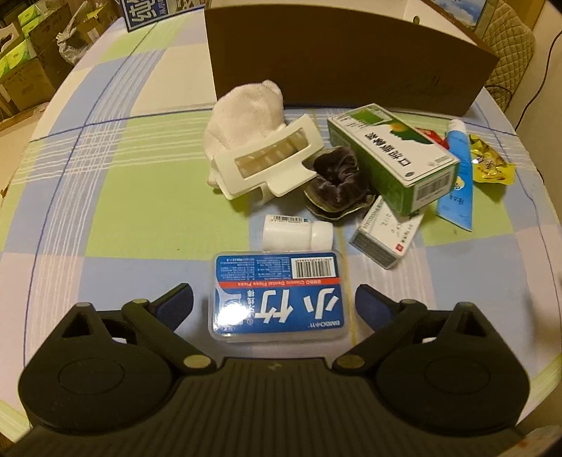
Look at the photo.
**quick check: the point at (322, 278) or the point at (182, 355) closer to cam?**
The point at (182, 355)

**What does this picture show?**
A black two-fingered gripper is positioned over a table with a striped and checked cloth, where a blue and white book-like item lies near assorted small boxes, packets and a large brown box.

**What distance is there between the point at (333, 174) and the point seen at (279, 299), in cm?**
10.4 cm

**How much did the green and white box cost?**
The photo doesn't show its price, so I can't tell.

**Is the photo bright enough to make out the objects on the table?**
Yes, the scene is well lit and the objects are easy to make out.

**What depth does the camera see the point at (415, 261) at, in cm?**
19.3 cm

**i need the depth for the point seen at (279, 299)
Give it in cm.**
14.7 cm

